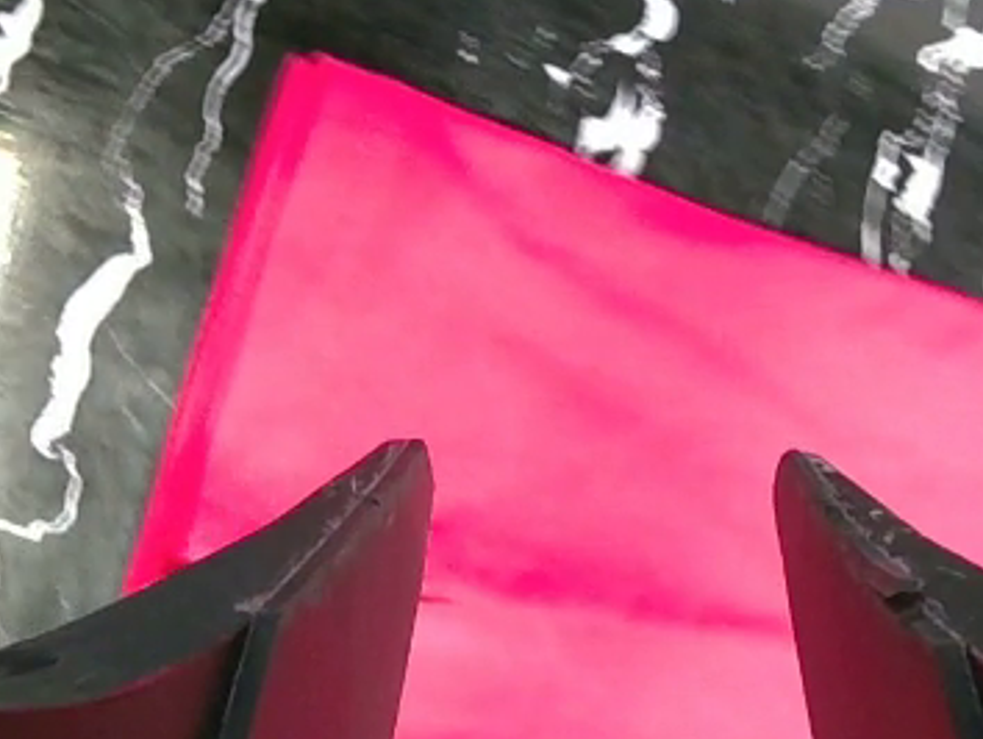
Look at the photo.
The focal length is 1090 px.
1. How far ahead of your fingertips is the magenta cloth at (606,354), counting only the way the gripper faces? Give it in m.
0.093 m
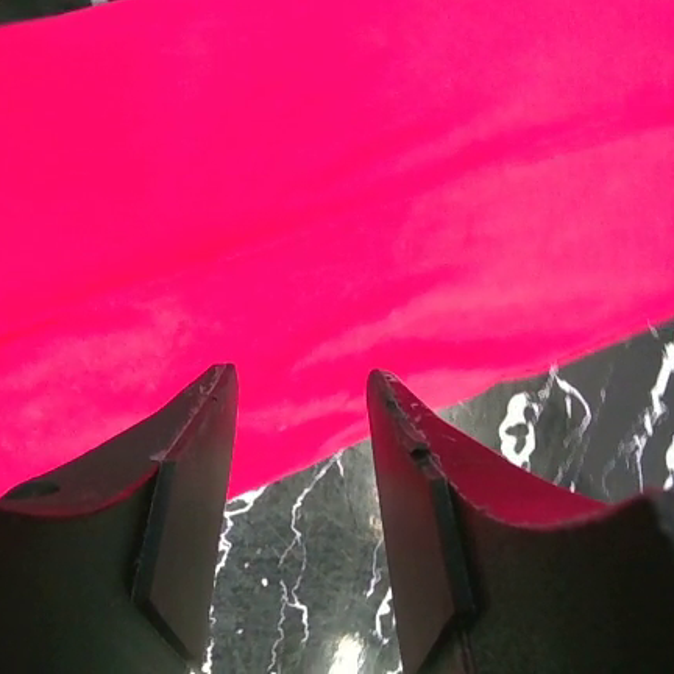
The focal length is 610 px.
2. How far ahead of your fingertips is the magenta cloth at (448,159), counting only the way the gripper faces? Give it in m.
0.165 m
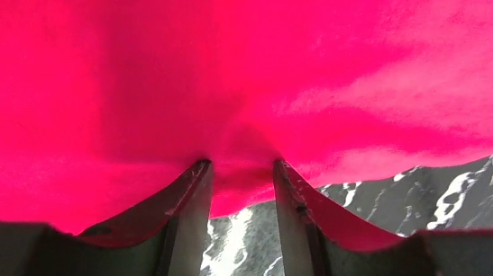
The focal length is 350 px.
3. How far ahead of your fingertips is the magenta cloth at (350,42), counting only the way the gripper faces? Give it in m.
0.030 m
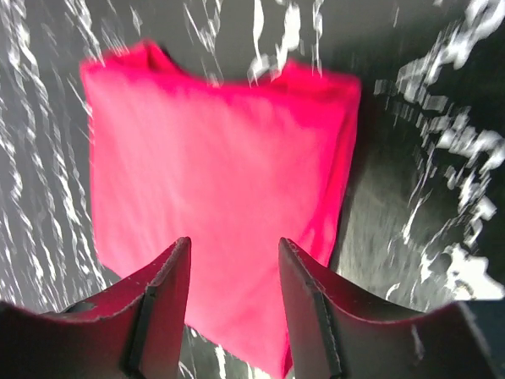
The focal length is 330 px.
4. How far ahead of your fingertips is the magenta cloth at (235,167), counting only the way the gripper faces? Give it in m.
0.081 m
